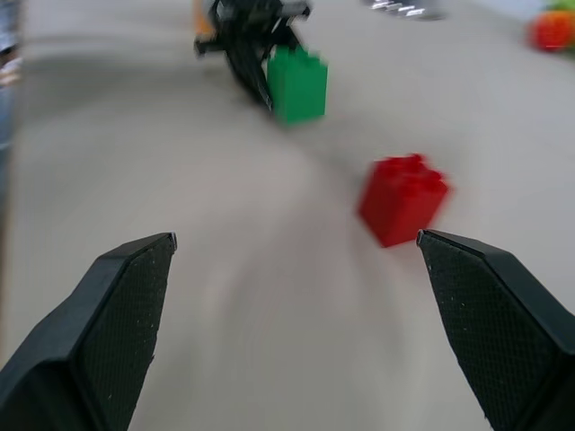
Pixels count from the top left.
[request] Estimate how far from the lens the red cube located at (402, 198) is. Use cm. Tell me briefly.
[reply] The red cube located at (402, 198) lies at roughly 17.4 cm from the camera.
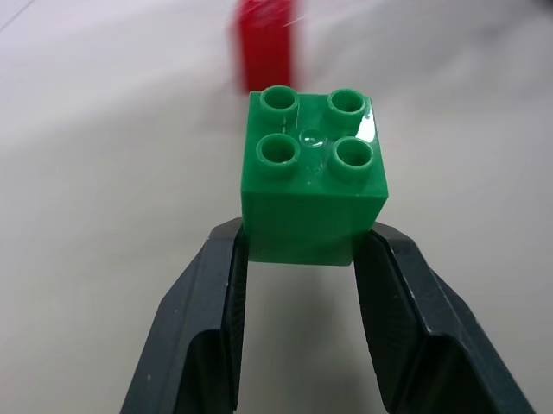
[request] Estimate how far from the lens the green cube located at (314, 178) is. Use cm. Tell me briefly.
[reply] The green cube located at (314, 178) lies at roughly 7.8 cm from the camera.
